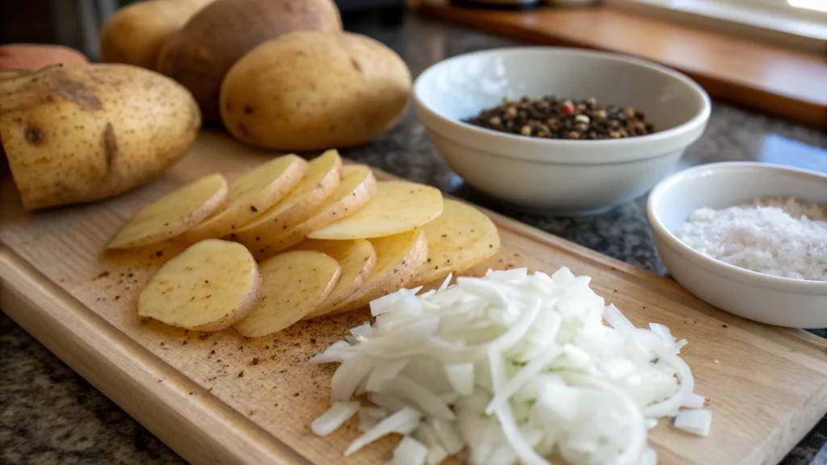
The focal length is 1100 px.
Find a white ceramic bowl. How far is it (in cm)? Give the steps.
Location: (557, 159)
Edge pixels: (418, 117), (698, 134)
Apparent span = sqrt((698 - 418)**2 + (134 - 117)**2) = 281 px
Real span ~ 13.8 cm
Distance = focal length * real span / apparent span = 1100 * 13.8 / 281 = 54.0 cm
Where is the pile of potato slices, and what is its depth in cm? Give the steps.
Location: (299, 242)
Edge pixels: (107, 245), (493, 226)
Apparent span = sqrt((493 - 107)**2 + (245 - 226)**2) = 386 px
Real span ~ 16.6 cm
Distance = focal length * real span / apparent span = 1100 * 16.6 / 386 = 47.3 cm
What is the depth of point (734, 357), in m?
0.435
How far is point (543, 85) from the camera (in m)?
0.623
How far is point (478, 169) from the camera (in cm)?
53.1
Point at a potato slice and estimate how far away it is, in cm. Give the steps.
Location: (321, 218)
Edge pixels: (253, 253), (375, 178)
Apparent span = sqrt((375 - 253)**2 + (253 - 178)**2) = 143 px
Real span ~ 6.2 cm
Distance = focal length * real span / apparent span = 1100 * 6.2 / 143 = 47.7 cm
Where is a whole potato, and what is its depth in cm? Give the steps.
Location: (315, 91)
Edge pixels: (220, 102), (409, 81)
Apparent span = sqrt((409 - 220)**2 + (102 - 81)**2) = 190 px
Real span ~ 10.1 cm
Distance = focal length * real span / apparent span = 1100 * 10.1 / 190 = 58.5 cm
